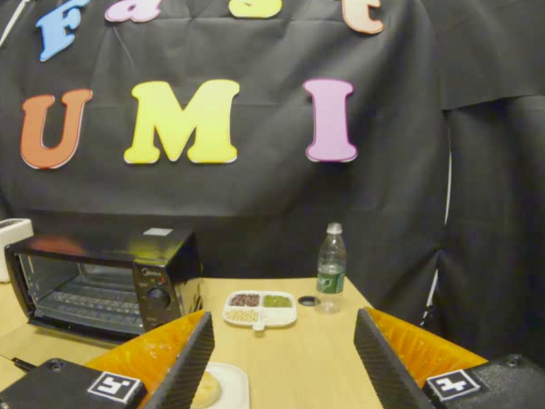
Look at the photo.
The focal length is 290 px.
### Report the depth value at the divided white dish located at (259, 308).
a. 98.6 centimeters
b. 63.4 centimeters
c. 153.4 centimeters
b.

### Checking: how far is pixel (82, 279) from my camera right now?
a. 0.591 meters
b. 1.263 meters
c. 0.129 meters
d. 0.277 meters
a.

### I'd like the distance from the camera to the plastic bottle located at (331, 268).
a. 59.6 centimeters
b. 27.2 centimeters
a.

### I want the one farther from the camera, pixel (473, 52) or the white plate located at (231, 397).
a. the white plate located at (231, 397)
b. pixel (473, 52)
b.

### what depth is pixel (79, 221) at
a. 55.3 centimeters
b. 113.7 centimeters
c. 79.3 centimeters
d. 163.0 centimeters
c.

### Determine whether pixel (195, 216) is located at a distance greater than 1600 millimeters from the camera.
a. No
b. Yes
a.

